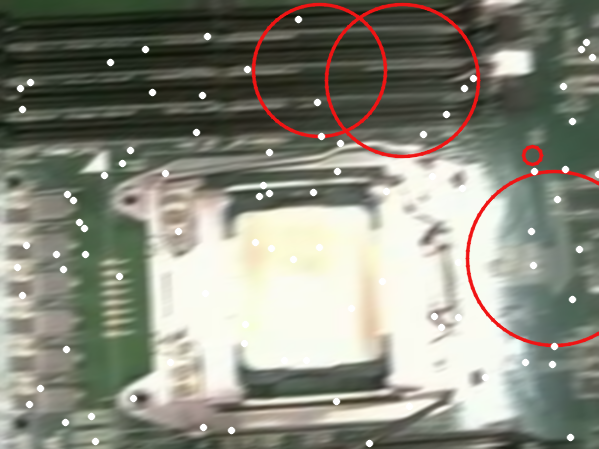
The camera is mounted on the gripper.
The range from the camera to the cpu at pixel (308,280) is 214 millimeters.
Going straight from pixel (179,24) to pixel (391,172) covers 75 millimeters.
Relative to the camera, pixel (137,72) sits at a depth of 219 millimeters.
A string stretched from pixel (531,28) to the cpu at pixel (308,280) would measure 105 millimeters.
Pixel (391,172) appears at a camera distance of 224 millimeters.
